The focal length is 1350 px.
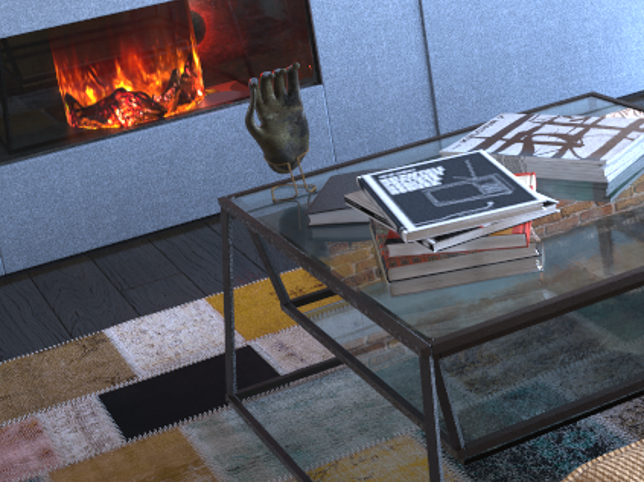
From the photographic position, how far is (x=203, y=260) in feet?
10.5

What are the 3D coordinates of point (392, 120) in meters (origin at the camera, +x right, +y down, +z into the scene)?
(0.19, -0.32, 3.59)

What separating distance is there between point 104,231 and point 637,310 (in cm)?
162

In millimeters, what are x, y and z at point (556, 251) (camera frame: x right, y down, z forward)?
(322, 15, 1845)

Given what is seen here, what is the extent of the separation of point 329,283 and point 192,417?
0.67m

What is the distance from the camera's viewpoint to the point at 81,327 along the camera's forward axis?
2944mm

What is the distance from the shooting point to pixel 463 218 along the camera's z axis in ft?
5.75

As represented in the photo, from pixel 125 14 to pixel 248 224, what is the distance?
1.25 meters

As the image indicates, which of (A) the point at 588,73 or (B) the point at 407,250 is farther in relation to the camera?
(A) the point at 588,73

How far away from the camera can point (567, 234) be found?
6.22 ft

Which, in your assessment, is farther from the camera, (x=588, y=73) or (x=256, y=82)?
(x=588, y=73)

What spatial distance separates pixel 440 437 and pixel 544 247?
299mm

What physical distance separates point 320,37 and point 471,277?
69.2 inches

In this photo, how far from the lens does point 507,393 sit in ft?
6.36

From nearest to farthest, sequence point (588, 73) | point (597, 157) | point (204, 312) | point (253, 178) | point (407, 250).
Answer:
point (407, 250)
point (597, 157)
point (204, 312)
point (253, 178)
point (588, 73)

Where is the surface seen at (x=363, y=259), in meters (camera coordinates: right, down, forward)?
(0.06, 0.03, 1.94)

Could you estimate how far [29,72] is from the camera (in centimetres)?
319

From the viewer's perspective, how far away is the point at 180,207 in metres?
3.41

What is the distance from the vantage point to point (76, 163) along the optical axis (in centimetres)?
328

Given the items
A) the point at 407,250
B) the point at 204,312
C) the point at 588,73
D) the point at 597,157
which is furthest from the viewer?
the point at 588,73

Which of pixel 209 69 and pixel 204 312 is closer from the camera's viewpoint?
pixel 204 312

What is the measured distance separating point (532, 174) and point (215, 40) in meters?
1.56

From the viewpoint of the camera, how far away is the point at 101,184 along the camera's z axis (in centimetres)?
332
